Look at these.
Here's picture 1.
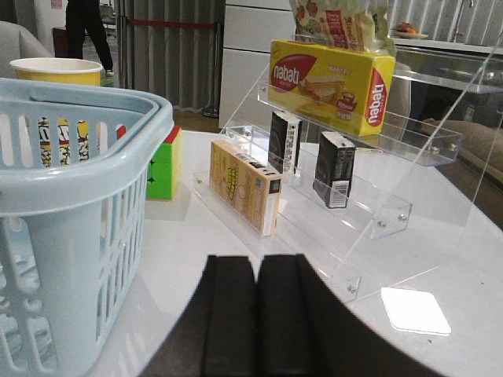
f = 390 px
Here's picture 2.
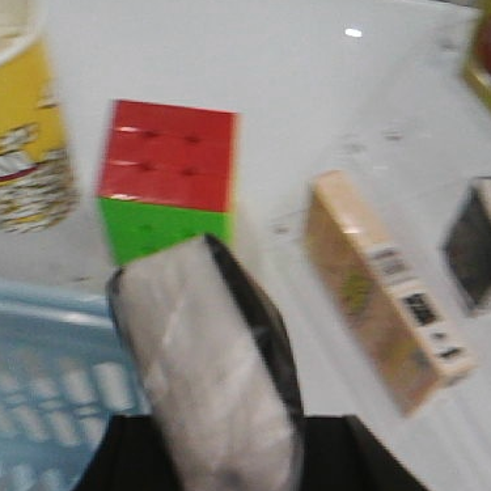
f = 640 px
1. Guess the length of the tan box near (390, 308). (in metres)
0.153 meters
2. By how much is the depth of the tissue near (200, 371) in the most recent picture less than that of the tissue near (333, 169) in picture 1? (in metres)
0.321 meters
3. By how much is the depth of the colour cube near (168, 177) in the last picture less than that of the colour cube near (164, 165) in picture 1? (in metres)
0.255 meters
